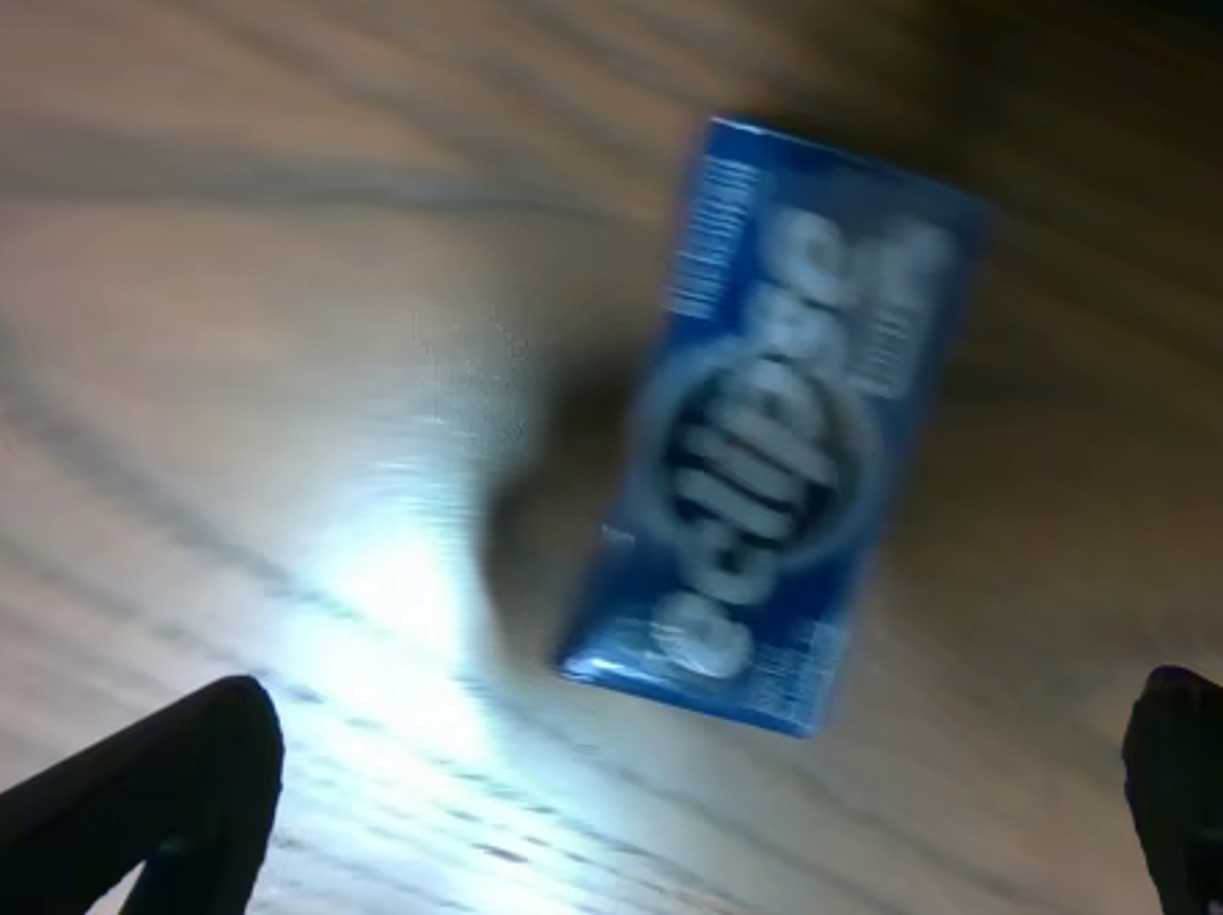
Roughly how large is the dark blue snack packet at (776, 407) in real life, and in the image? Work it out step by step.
Actual span ≈ 7.6 cm
Opposite edges: (687, 706), (853, 154)
Span in the image = √((853 - 687)² + (706 - 154)²) = 576 px
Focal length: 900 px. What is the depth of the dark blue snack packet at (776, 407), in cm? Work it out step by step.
Depth = focal length · actual span / span in the image = 900 · 7.6 / 576 = 11.9 cm
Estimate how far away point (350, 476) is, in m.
0.140
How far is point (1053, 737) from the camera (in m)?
0.142
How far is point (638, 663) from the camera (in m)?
0.118
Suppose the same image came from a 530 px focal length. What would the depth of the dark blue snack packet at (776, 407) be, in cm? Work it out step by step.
Depth = focal length · actual span / span in the image = 530 · 7.6 / 576 = 7.0 cm
